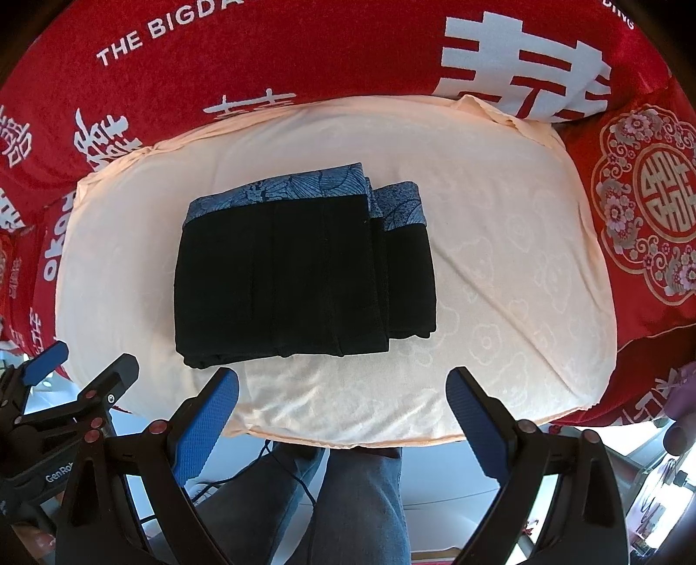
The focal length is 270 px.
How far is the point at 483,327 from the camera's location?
1.015ft

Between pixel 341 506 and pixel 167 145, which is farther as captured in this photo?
pixel 167 145

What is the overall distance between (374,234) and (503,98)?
1.233 ft

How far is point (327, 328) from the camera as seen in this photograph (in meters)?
0.28

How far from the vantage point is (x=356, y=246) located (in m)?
0.28

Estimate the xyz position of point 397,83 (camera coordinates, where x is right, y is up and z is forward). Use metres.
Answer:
(0.092, 0.354, 0.336)

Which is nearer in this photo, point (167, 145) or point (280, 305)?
point (280, 305)

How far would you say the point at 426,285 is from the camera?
0.28 metres

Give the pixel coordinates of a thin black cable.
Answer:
(286, 469)

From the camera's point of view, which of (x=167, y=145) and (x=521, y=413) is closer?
(x=521, y=413)

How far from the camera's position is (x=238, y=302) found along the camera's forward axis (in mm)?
296

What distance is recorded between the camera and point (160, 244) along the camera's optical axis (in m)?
0.36

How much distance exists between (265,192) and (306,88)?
0.751 ft

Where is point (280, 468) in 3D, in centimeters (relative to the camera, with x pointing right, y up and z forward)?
(-11.4, -31.6, 40.9)

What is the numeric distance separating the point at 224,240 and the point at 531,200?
44.8 centimetres

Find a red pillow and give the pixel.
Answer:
(643,208)

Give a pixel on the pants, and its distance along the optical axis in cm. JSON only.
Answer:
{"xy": [300, 273], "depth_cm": 29.1}

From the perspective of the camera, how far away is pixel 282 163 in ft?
1.22

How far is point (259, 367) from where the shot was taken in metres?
0.32
